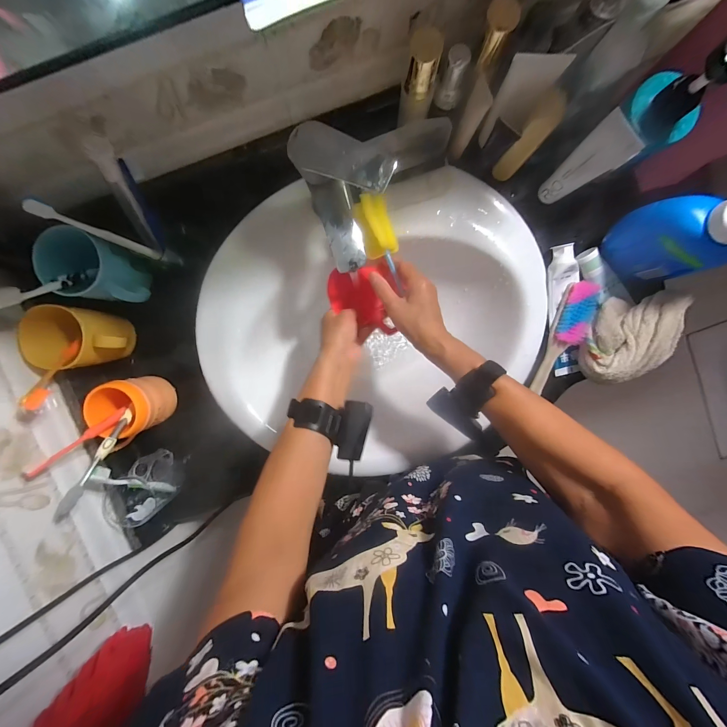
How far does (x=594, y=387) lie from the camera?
179.7cm

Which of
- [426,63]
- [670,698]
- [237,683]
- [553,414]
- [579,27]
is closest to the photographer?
[670,698]

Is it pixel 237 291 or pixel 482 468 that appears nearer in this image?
pixel 482 468

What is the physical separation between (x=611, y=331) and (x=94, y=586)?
769mm

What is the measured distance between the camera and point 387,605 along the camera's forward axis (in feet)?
0.646

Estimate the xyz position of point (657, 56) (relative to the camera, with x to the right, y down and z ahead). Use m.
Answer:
(0.324, -0.338, 0.344)

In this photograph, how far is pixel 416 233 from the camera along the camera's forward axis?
0.483 meters

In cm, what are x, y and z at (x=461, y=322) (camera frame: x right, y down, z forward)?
(18.2, -7.6, 58.2)

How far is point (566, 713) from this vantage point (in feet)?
0.456

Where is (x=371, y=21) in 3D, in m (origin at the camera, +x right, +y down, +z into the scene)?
(0.008, -0.343, 0.313)

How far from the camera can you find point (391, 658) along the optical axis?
0.170 metres

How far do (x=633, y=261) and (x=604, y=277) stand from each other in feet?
0.125

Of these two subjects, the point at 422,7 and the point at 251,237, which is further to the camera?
the point at 251,237

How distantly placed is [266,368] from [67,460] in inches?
11.24

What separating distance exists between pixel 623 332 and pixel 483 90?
36.2cm

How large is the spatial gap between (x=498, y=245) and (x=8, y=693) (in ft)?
2.459

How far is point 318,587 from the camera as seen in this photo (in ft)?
0.748

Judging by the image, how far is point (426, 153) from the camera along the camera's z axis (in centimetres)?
42.6

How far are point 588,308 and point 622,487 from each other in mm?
304

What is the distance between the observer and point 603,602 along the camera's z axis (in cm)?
17.2

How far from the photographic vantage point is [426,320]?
0.371 meters

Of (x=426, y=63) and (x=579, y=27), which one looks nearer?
(x=426, y=63)

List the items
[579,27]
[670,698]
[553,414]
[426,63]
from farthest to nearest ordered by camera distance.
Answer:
[579,27], [426,63], [553,414], [670,698]
